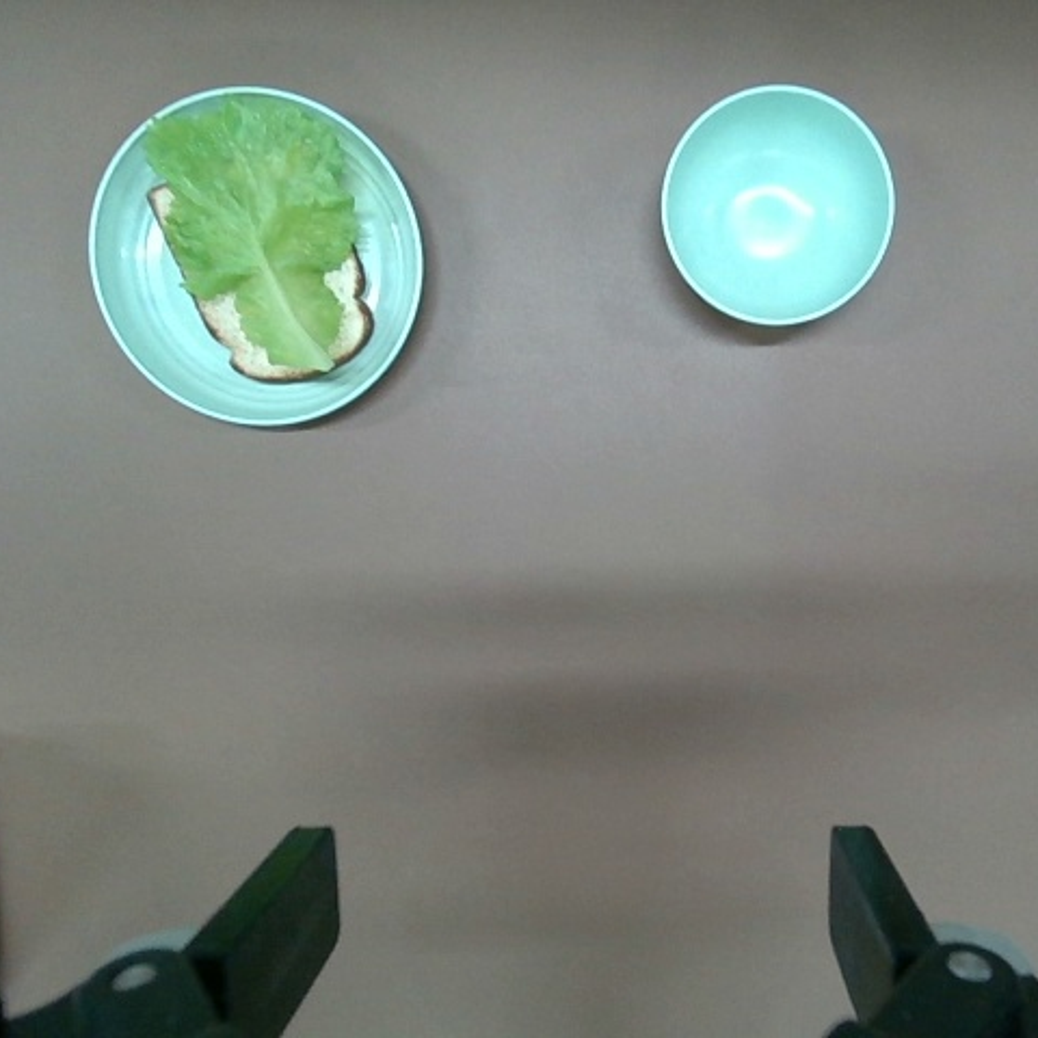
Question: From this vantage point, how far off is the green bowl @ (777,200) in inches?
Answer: 20.6 inches

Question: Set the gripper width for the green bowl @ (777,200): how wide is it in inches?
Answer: 5.3 inches

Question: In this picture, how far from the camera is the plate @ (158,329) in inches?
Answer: 20.6 inches

